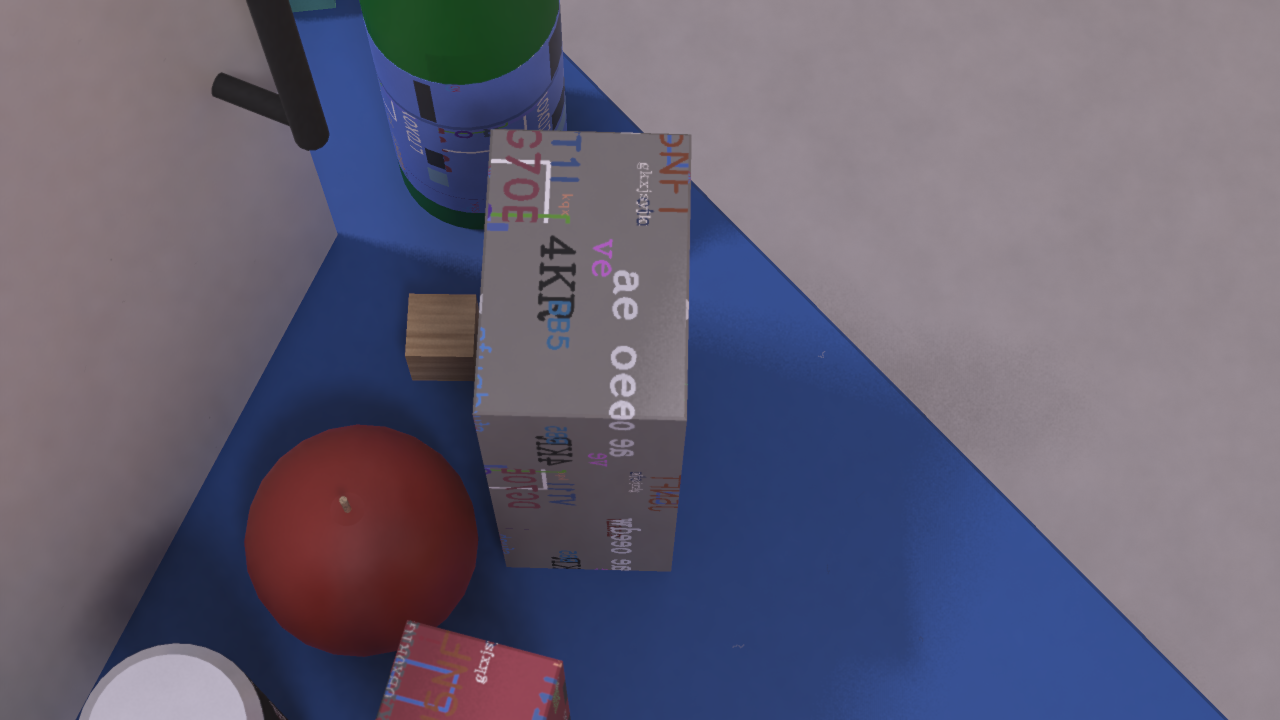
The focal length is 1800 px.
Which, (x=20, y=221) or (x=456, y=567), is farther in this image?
(x=456, y=567)

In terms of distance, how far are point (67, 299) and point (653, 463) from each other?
0.577ft

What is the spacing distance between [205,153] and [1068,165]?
108.4 cm

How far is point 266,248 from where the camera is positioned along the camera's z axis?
2.090 ft

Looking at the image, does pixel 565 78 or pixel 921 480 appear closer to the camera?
pixel 921 480

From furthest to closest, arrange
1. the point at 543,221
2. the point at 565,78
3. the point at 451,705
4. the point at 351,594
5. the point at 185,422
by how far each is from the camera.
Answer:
the point at 565,78, the point at 185,422, the point at 351,594, the point at 543,221, the point at 451,705

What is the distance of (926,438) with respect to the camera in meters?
0.680

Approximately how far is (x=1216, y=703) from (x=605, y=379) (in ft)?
3.220

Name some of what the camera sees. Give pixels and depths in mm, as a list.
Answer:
- block (442, 337): 666 mm

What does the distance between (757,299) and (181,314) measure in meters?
0.226

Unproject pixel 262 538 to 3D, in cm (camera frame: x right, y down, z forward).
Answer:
(-12.6, 5.9, 59.8)

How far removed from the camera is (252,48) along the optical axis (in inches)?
22.05

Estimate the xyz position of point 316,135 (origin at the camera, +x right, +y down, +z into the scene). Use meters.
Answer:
(-0.098, -0.068, 0.542)

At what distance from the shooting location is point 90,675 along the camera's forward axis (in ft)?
2.073

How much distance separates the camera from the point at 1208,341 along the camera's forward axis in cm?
145.7

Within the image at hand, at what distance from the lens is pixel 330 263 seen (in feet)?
2.309

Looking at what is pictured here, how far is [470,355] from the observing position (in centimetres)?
66.3

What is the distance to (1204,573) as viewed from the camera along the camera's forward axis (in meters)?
1.385
